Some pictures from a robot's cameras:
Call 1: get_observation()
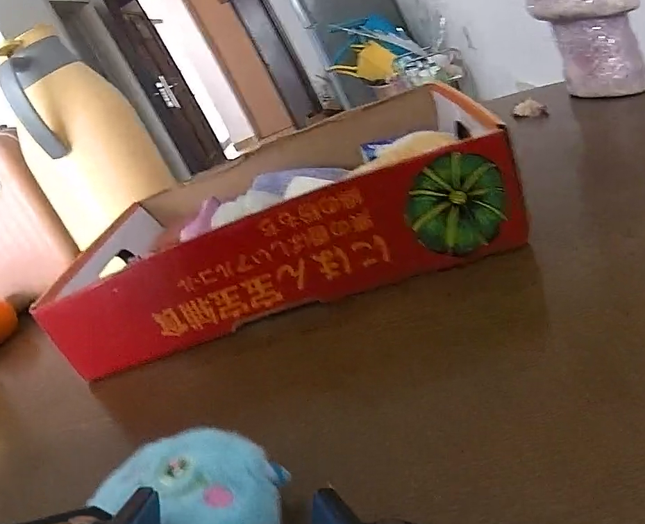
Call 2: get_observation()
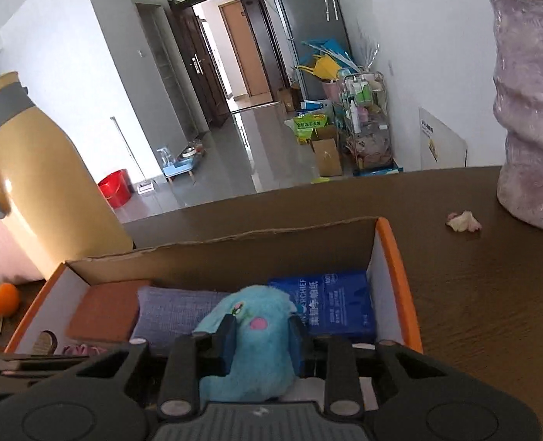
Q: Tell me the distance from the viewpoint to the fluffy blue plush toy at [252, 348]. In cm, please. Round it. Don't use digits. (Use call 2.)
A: thirteen centimetres
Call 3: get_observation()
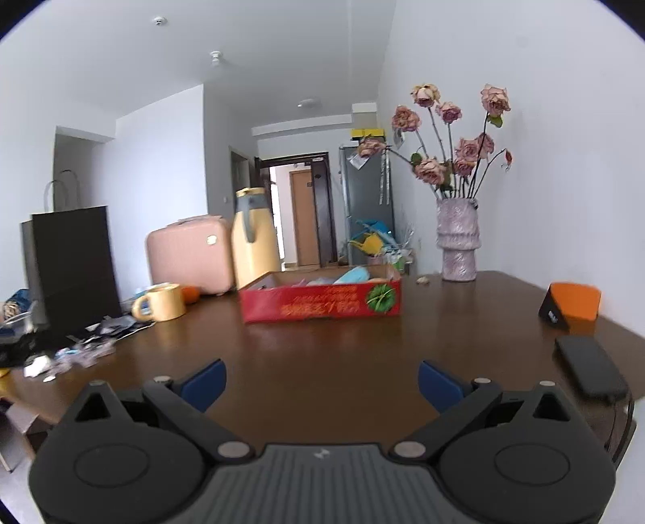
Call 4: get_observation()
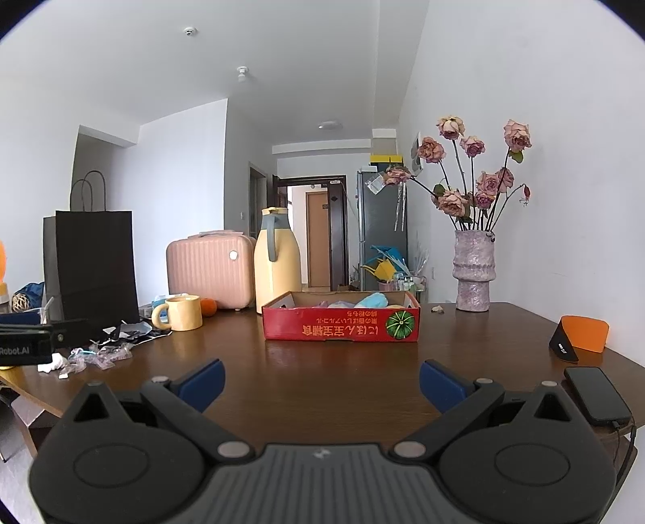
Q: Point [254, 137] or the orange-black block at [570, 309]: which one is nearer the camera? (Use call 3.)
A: the orange-black block at [570, 309]
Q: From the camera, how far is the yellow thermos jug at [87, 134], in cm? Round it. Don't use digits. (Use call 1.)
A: fifty centimetres
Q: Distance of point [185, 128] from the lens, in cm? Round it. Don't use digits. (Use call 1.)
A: four hundred twenty-nine centimetres
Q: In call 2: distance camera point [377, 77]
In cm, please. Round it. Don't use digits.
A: one hundred fifty-three centimetres
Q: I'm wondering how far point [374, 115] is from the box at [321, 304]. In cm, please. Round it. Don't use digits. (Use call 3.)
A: three hundred ninety centimetres
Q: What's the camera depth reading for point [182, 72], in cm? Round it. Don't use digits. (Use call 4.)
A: two hundred eleven centimetres
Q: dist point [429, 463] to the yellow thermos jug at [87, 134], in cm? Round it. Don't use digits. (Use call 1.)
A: forty-eight centimetres
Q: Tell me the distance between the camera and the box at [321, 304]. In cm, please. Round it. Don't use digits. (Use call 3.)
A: fifty-nine centimetres
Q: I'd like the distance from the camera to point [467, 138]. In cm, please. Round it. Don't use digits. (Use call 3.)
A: one hundred two centimetres
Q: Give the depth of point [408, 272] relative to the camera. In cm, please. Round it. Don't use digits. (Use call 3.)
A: two hundred forty centimetres
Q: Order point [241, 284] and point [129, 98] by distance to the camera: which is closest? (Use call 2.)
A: point [241, 284]
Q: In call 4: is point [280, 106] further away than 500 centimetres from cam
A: no
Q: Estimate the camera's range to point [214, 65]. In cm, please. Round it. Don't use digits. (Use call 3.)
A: two hundred eighteen centimetres
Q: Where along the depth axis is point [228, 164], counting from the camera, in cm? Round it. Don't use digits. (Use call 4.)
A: three hundred ten centimetres
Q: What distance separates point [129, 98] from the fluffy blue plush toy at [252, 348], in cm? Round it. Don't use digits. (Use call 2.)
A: two hundred seventy-three centimetres
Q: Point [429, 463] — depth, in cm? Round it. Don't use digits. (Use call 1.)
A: eighteen centimetres
